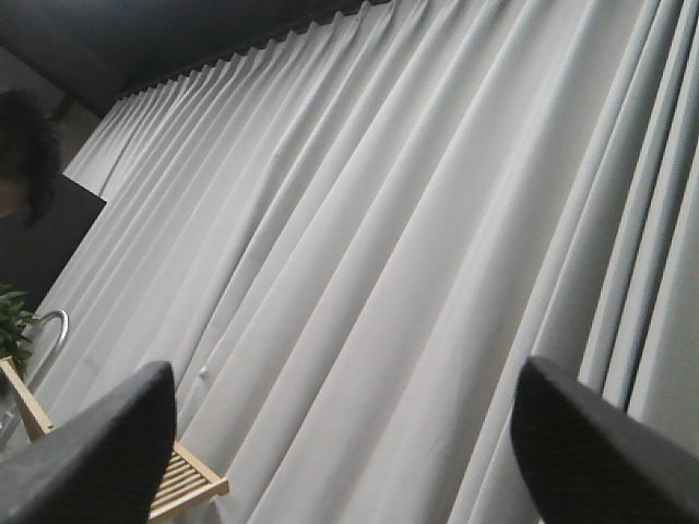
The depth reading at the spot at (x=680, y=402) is 60 centimetres.
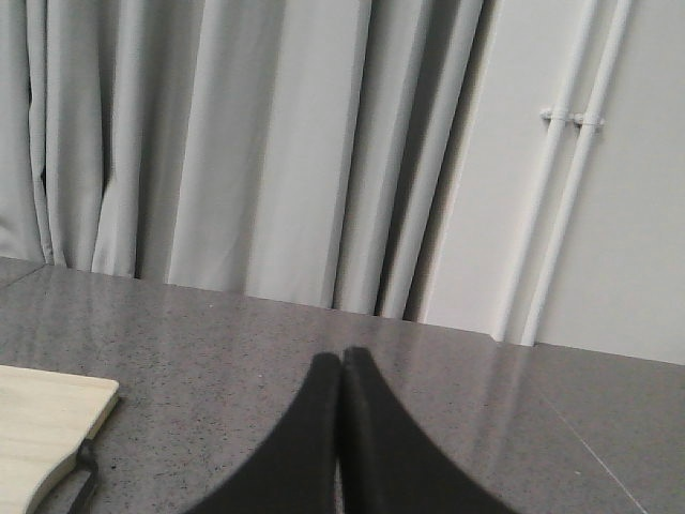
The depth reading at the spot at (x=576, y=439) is 56 centimetres.
